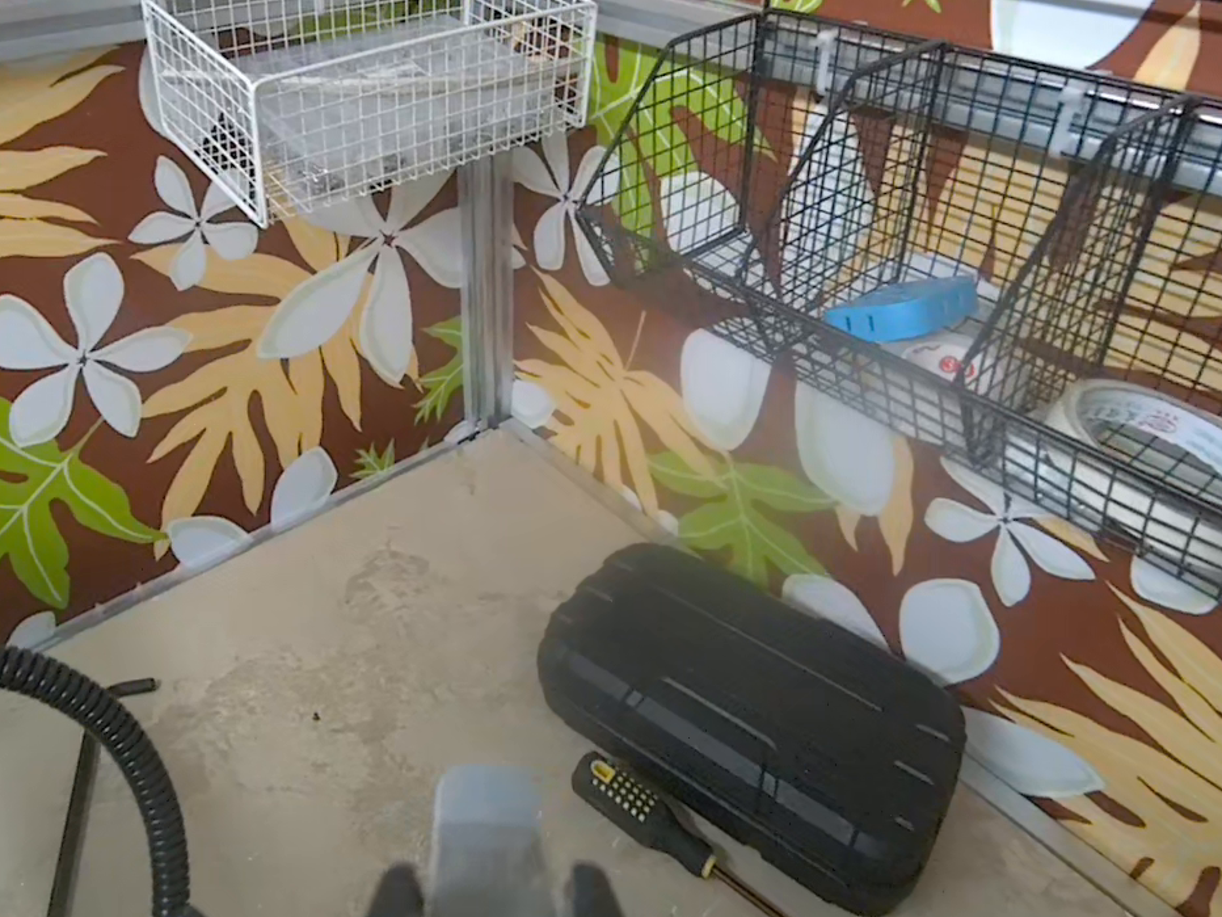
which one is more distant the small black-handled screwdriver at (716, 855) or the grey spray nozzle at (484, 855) Probably the small black-handled screwdriver.
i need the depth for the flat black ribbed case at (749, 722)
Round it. Roughly 53 cm from the viewpoint.
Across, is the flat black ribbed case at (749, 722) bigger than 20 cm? nope
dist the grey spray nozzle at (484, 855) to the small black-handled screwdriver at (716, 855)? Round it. About 50 cm, straight-line.
